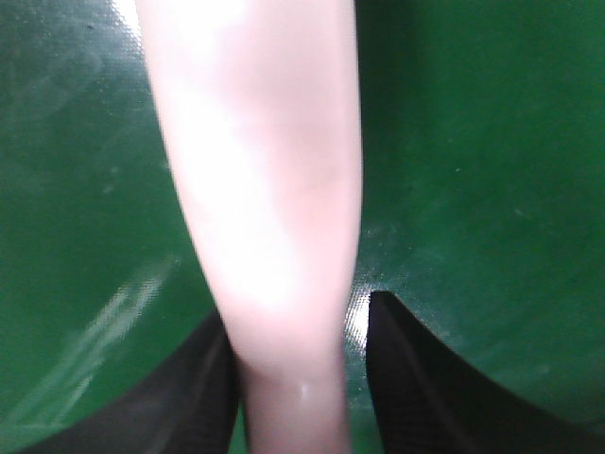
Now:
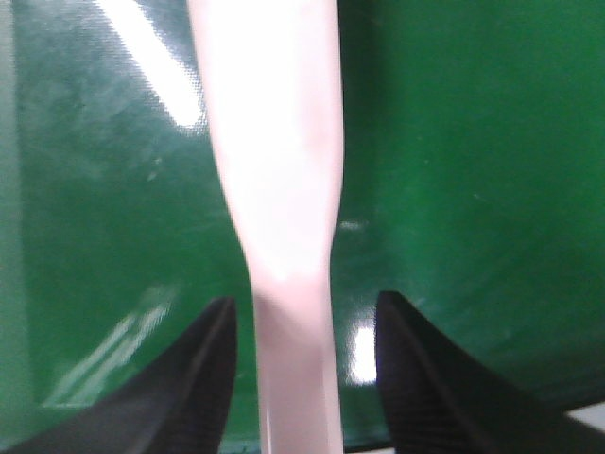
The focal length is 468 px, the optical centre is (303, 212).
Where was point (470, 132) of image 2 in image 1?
[515, 132]
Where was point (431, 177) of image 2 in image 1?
[463, 188]
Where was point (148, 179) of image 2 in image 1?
[104, 191]
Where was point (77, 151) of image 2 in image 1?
[11, 158]
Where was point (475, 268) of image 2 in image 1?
[511, 295]
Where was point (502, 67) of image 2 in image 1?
[562, 47]
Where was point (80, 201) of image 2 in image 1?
[20, 220]
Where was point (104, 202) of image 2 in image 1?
[50, 221]
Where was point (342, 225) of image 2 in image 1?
hidden
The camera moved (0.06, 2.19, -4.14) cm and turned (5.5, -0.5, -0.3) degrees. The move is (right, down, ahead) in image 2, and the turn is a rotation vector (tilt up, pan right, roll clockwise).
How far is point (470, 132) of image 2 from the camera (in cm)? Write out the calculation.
Same point in image 1: (515, 132)
Lens distortion: small
Corrected for the turn = (515, 132) rotated by (-5.5, 0.5, 0.3) degrees = (518, 179)
Parallax in x = 518 − 470 = 48 px
Pixels from centre = 518 − 303 = 215 px
Depth = (focal length × move right − pixels from centre × move ahead) ÷ parallax = (468 × 0.06 − 215 × (-4.14)) ÷ 48 = (28.08 − (-890.1)) ÷ 48 = 918.18 ÷ 48 = 19.1 cm
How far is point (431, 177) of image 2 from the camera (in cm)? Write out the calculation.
Same point in image 1: (463, 188)
Lens distortion: small
Corrected for the turn = (463, 188) rotated by (-5.5, 0.5, 0.3) degrees = (468, 234)
Parallax in y = 234 − 177 = 57 px
Pixels from centre = 234 − 212 = 22 px
Depth = (focal length × move down − pixels from centre × move ahead) ÷ parallax = (468 × 2.19 − 22 × (-4.14)) ÷ 57 = (1024.92 − (-91.08)) ÷ 57 = 1116 ÷ 57 = 19.6 cm
